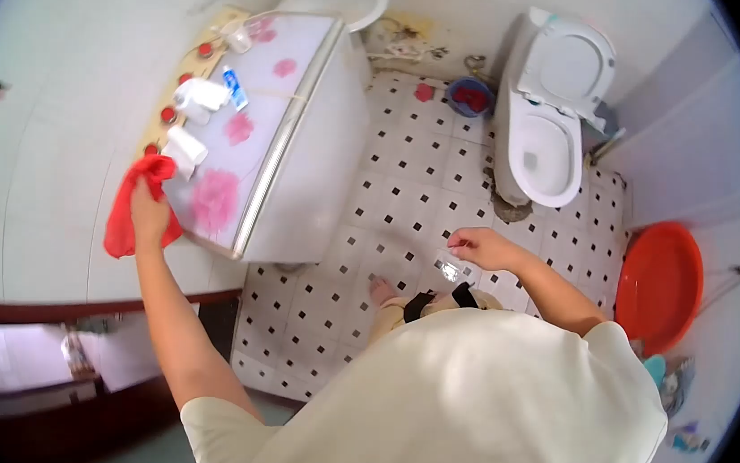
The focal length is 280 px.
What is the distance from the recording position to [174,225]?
0.532 m

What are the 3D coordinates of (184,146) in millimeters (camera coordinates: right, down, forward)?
(-492, -228, 587)

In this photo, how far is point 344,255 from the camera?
1.367m

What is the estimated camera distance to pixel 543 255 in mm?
1201

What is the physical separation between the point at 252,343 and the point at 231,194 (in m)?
1.107

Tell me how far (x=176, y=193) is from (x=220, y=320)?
42.12 inches

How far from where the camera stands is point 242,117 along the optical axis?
60.5 centimetres

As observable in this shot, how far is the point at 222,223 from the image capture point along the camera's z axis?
0.593 metres

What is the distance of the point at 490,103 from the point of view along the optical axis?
127.9 cm

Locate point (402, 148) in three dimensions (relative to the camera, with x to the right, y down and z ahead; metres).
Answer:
(0.172, -0.430, 1.384)

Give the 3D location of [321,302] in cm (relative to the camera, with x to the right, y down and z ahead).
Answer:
(-24.3, 36.1, 135.4)

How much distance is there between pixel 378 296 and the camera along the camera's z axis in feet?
4.225

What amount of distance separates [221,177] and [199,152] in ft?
0.341

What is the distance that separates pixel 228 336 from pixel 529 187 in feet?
5.689

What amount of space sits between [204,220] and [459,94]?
1.372m

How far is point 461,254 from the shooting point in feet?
1.441

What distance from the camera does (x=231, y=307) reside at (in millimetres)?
1393
